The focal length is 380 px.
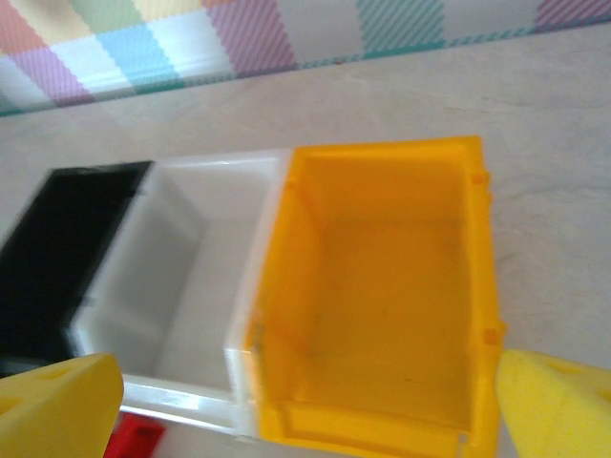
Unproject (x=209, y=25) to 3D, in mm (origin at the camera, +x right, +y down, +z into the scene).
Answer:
(-110, -248, 449)

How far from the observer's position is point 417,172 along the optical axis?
0.803 feet

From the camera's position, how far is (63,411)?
0.073 m

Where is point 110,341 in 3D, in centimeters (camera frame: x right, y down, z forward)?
(-12.8, 7.4, 25.0)

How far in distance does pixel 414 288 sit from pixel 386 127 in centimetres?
16.8

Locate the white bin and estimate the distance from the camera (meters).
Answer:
(172, 277), 0.309 meters

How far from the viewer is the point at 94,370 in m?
0.083

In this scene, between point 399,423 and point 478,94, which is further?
point 478,94

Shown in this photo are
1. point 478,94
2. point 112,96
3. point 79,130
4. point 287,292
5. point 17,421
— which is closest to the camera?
point 17,421

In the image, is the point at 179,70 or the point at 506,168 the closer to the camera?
the point at 506,168

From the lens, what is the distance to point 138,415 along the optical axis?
0.813ft

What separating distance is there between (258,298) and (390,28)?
352mm

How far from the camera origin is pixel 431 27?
401 mm

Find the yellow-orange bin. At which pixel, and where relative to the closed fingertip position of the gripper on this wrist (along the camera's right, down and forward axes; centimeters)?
(382, 286), offset (5.7, 0.6, 17.8)

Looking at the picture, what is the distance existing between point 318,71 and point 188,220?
0.240 m

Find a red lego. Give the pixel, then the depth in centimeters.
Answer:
(134, 441), 24.1 centimeters

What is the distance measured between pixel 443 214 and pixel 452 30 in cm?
24.5

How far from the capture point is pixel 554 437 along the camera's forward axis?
73 millimetres

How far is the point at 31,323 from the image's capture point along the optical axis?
274 millimetres

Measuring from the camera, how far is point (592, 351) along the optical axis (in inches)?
8.45
